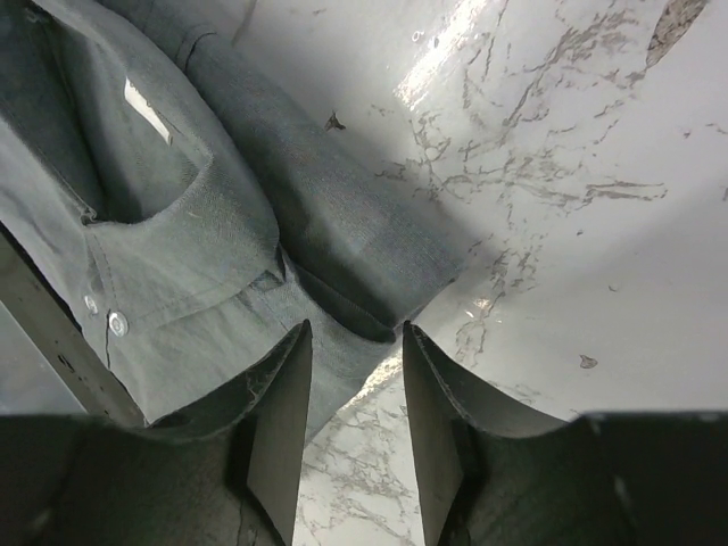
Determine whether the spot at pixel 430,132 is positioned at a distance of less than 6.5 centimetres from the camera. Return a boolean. false
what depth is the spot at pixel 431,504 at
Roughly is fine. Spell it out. nine centimetres
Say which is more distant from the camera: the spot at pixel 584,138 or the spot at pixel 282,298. the spot at pixel 282,298
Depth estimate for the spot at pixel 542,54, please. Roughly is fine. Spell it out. twelve centimetres
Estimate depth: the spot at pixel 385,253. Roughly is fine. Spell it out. fifteen centimetres
